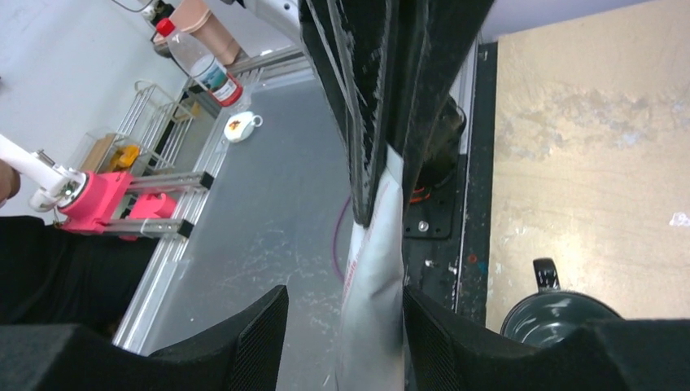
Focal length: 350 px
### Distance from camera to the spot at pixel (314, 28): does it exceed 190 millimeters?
nope

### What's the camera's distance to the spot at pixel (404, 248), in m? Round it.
0.47 meters

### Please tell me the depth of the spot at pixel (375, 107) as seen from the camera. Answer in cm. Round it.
10 centimeters

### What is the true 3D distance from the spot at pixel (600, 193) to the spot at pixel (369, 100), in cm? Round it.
41 centimeters

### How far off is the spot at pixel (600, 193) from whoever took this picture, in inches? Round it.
16 inches

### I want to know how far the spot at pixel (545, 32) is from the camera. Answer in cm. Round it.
54 centimeters

